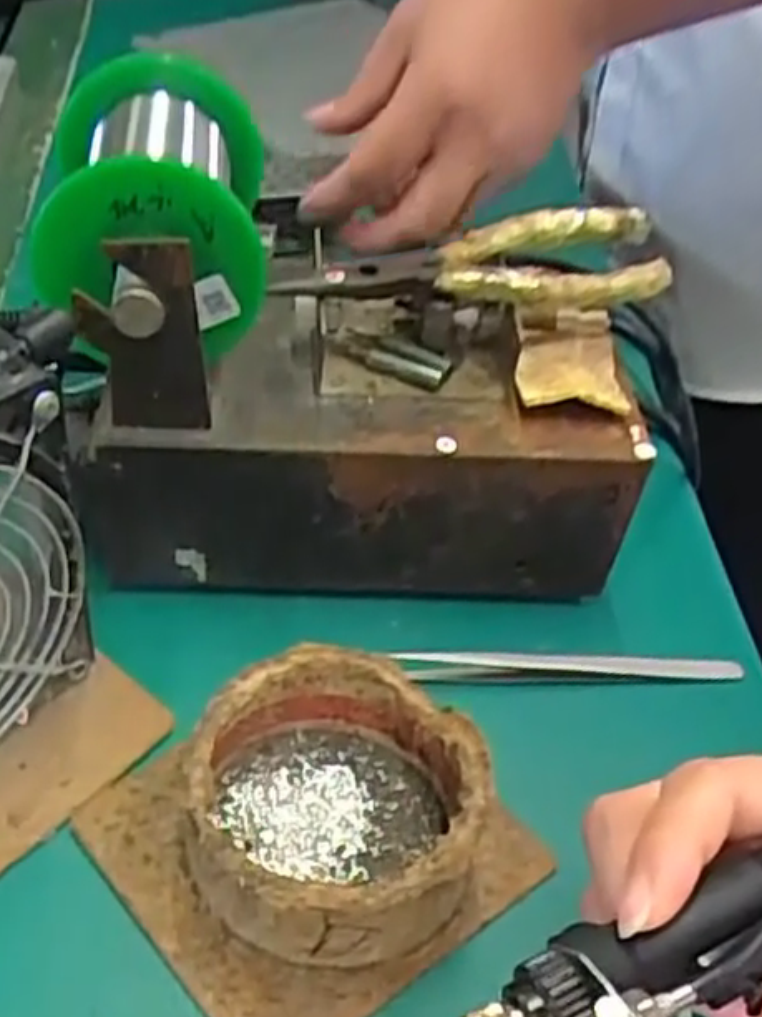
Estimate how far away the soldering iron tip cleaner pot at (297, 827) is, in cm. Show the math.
Opposite edges: (339, 647), (339, 968)
True size across the line of sight: about 9.1 cm
Apparent size = 968 - 647 = 321 px
Focal length: about 1060 px
Depth = focal length * true size / apparent size = 1060 * 9.1 / 321 = 30.0 cm
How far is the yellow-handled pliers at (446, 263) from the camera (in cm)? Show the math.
Opposite edges: (274, 263), (669, 263)
True size across the line of sight: about 13.0 cm
Apparent size = 669 - 274 = 395 px
Depth = focal length * true size / apparent size = 1060 * 13.0 / 395 = 34.9 cm
